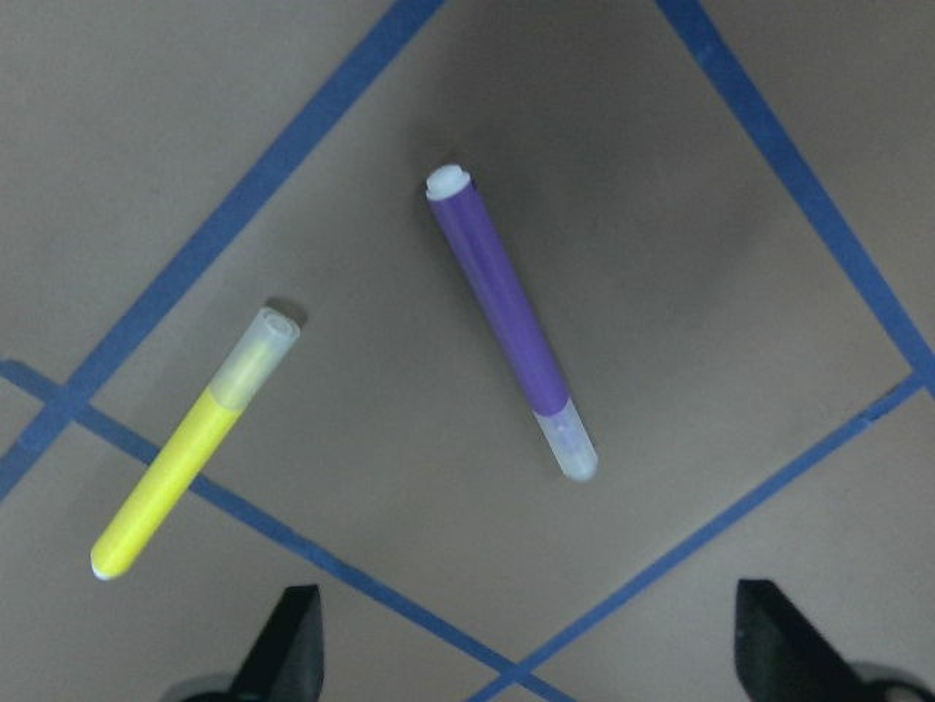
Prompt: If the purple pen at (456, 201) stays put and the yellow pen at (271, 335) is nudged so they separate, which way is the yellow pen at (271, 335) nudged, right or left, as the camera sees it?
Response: left

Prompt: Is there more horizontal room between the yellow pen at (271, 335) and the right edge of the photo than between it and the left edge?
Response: yes

